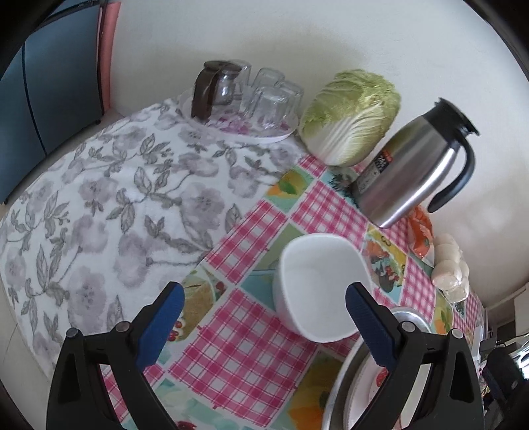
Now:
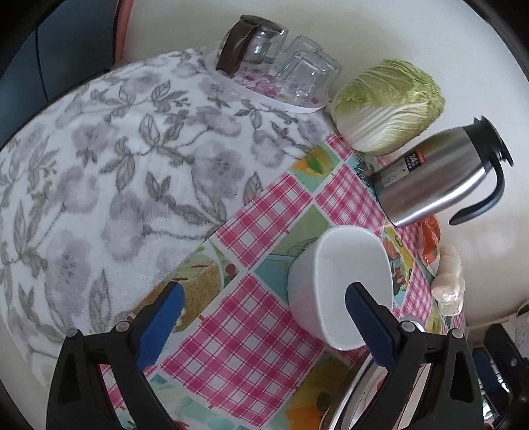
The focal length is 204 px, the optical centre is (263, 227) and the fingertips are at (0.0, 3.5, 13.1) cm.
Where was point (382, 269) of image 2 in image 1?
[356, 268]
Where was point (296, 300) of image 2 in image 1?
[280, 308]
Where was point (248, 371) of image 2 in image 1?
[245, 372]
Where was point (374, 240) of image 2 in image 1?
[343, 243]
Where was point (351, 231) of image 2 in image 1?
[314, 239]
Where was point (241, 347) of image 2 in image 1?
[236, 351]
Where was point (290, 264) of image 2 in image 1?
[272, 277]
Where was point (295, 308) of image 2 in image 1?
[280, 314]
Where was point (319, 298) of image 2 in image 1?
[290, 304]
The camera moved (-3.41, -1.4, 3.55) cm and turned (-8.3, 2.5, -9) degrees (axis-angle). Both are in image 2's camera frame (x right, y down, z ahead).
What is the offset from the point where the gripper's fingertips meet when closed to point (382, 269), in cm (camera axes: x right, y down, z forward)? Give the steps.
In image 1: (356, 268)
Lens distortion: too large to triangulate
Depth by eye ≈ 18.8 cm
Right of the camera ≈ 12.6 cm
Down from the camera ≈ 4.4 cm
Offset = (right, down, depth) - fingertips = (12.6, 4.4, 18.8) - (0.0, 3.5, 13.1) = (12.6, 0.9, 5.7) cm
Between the fingers? no
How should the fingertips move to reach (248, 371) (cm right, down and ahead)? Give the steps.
In image 1: (245, 372)
Lens distortion: large, but it has little effect on this depth
Without the rotation = (245, 372) rotated by (8.3, -2.5, 9) degrees = (219, 328)
Parallax in y = 328 - 371 = -43 px
Pixels from centre = 328 - 227 = 101 px
Depth = (focal length * move down - pixels from centre * move ahead) / parallax = (204 * (-1.4) - 101 * 3.55) / (-43) = (-285.6 - 358.55) / (-43) = -644.15 / (-43) = 15.0 cm
Right of the camera ≈ -1.4 cm
Down from the camera ≈ 13.0 cm
Offset = (right, down, depth) - fingertips = (-1.4, 13.0, 15.0) - (0.0, 3.5, 13.1) = (-1.4, 9.5, 1.9) cm
Between the fingers? no
